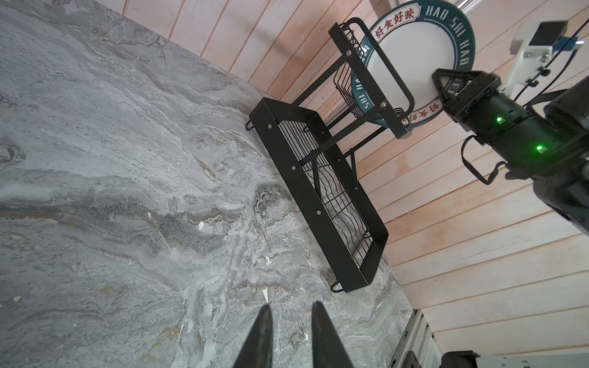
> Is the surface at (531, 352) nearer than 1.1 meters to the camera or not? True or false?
true
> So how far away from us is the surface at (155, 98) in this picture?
about 0.340 meters
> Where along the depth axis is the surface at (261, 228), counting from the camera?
about 0.365 meters
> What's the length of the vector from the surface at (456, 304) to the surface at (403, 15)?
about 0.750 meters
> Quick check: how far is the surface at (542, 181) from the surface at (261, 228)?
about 0.404 meters
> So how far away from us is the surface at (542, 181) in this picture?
about 0.290 meters
